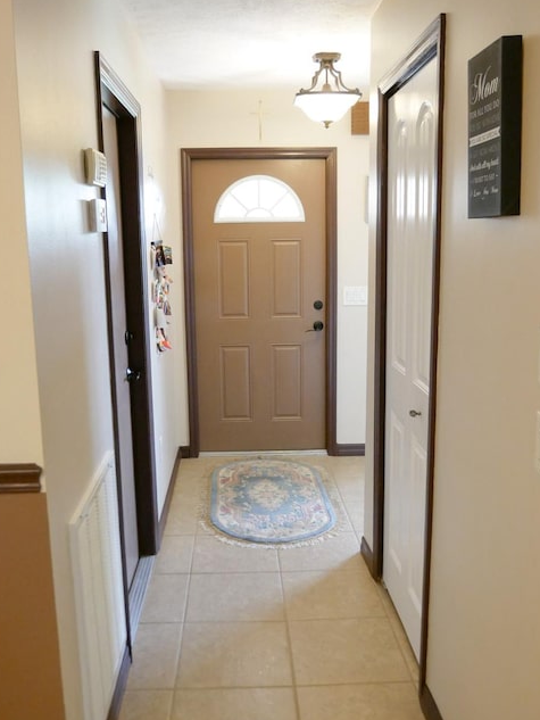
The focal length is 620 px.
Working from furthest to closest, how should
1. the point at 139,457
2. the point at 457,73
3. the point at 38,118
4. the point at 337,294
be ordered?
the point at 337,294, the point at 139,457, the point at 457,73, the point at 38,118

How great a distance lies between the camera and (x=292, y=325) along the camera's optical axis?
13.7ft

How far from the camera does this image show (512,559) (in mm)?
1358

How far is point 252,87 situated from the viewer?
3759mm

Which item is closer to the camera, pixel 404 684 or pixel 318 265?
pixel 404 684

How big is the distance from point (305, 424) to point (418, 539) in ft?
7.17

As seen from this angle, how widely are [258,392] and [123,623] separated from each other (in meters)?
2.22

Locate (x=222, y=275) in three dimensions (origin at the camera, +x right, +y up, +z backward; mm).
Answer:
(-319, 562, -4093)

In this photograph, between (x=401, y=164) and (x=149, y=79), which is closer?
(x=401, y=164)

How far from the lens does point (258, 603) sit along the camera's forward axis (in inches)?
103

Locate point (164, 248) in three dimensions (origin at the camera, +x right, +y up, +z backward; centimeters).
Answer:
(-57, 60, -331)

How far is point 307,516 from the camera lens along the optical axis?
3.39 metres

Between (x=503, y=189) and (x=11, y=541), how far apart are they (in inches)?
51.2

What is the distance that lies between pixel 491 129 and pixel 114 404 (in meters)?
1.45

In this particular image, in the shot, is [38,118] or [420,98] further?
[420,98]

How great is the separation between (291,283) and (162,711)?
8.86ft

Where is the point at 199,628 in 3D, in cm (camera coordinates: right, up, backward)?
(-28, -105, -246)

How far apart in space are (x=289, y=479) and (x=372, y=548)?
44.7 inches

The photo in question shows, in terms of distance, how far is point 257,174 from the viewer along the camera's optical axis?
400cm

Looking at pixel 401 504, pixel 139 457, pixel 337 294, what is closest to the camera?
pixel 401 504

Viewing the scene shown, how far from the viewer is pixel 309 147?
391 centimetres

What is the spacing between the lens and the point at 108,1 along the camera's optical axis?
2.12 metres

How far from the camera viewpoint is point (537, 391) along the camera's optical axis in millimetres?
1221
